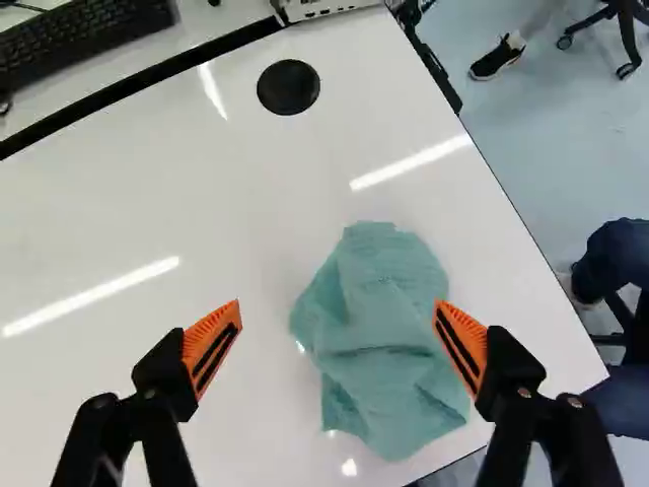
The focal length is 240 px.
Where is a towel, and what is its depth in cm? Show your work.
Pixel: (380, 350)
Opposite edges: (343, 229), (417, 450)
Apparent size = √((417 − 343)² + (450 − 229)²) = 233 px
Real size ≈ 23.5 cm
Depth = focal length × real size / apparent size = 240 × 23.5 / 233 = 24.2 cm
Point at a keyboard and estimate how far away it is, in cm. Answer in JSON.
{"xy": [76, 46], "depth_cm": 33.2}
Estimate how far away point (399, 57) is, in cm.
34.4
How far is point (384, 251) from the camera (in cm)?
23.0
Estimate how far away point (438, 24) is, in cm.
123.6
